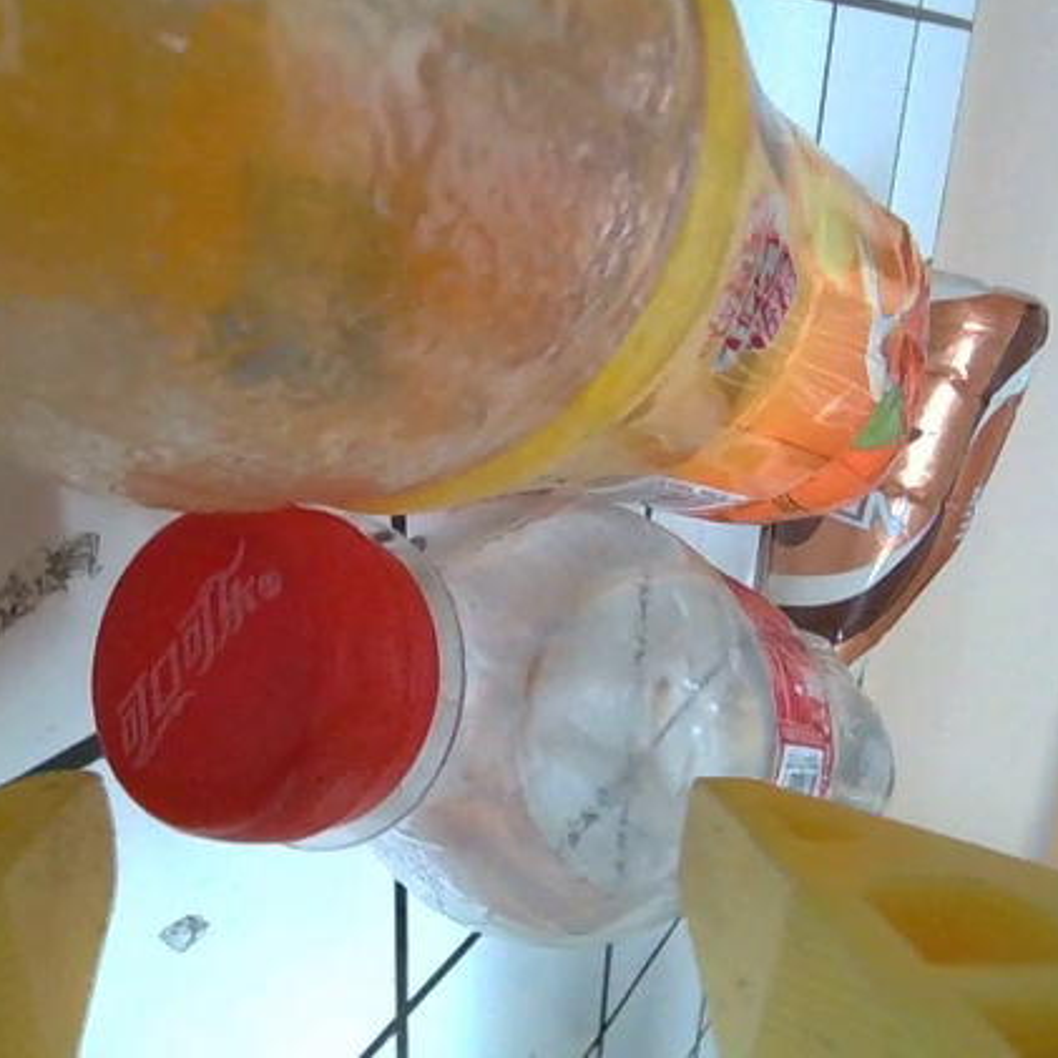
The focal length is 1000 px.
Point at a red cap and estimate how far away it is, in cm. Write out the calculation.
Pixel: (267, 672)
Opposite edges: (94, 677), (441, 677)
Span in the image = 441 - 94 = 347 px
Physical span: about 3.1 cm
Distance = focal length * physical span / span in the image = 1000 * 3.1 / 347 = 8.9 cm
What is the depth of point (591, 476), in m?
0.095
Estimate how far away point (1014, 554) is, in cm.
50.5
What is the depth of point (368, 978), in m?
0.185
